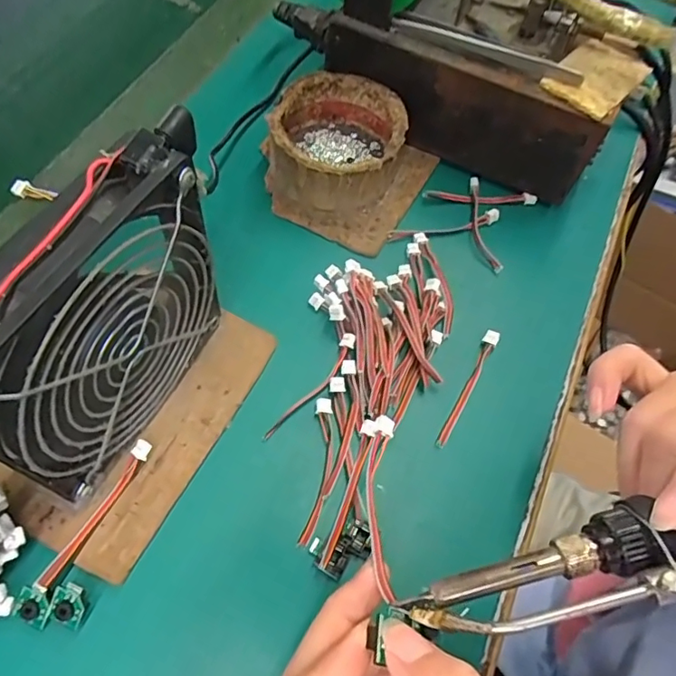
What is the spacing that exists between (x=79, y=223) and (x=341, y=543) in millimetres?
174

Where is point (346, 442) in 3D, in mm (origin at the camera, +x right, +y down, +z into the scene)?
(4, 54, 273)

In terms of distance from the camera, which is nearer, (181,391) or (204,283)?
(204,283)

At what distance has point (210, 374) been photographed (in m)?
0.281

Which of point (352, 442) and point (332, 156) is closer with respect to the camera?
point (352, 442)

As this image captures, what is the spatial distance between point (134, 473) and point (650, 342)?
1.104 metres

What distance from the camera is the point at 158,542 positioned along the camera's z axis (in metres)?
0.240

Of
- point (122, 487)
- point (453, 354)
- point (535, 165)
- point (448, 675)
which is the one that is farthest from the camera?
point (535, 165)

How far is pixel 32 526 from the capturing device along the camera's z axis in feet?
0.771

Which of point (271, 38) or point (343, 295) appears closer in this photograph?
point (343, 295)

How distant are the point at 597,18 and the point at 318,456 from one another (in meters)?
0.282

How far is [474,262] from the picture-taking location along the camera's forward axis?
13.35 inches

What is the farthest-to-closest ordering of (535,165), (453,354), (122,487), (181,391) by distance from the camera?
1. (535,165)
2. (453,354)
3. (181,391)
4. (122,487)

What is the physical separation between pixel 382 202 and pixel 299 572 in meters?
0.228

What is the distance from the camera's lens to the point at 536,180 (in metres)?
0.352

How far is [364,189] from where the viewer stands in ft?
1.082

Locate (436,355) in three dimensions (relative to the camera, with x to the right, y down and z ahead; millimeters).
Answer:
(56, 10, 305)

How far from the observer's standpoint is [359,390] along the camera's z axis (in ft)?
0.926

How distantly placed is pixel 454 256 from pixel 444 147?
0.081 meters

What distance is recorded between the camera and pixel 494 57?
318mm

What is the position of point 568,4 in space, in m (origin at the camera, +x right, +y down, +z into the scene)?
(0.130, -0.189, 0.311)

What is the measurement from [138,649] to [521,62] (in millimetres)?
363

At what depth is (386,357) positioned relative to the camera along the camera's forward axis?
28.1cm
